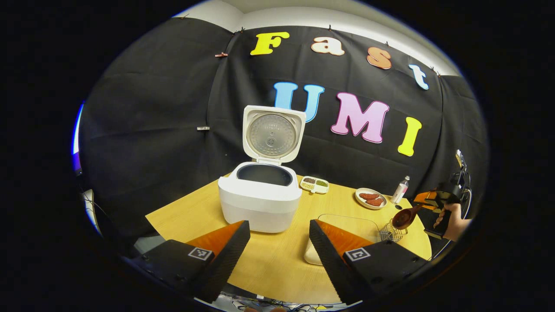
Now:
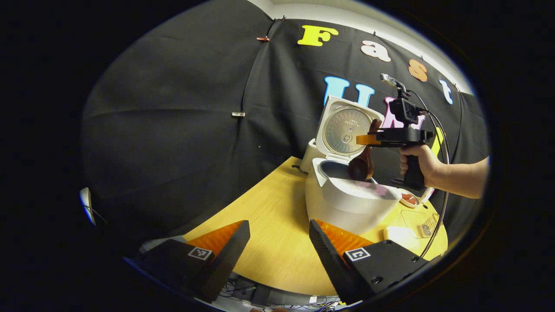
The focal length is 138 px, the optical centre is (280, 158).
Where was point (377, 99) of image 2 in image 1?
[328, 97]
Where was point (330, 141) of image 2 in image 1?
[256, 146]
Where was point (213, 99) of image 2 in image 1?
[179, 118]
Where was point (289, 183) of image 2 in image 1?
hidden
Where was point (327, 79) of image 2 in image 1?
[276, 85]
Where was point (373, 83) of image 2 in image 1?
[323, 81]
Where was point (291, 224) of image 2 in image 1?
[214, 215]
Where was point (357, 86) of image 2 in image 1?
[306, 87]
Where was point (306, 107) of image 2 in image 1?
hidden
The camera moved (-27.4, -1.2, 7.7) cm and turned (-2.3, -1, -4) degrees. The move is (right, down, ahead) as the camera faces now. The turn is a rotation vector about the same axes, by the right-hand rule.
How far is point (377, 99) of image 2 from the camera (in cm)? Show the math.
In image 1: (328, 97)
Lens distortion: too large to triangulate
Estimated depth ≈ 63.9 cm
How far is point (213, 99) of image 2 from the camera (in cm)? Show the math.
In image 1: (179, 118)
Lens distortion: too large to triangulate
Estimated depth ≈ 62.6 cm
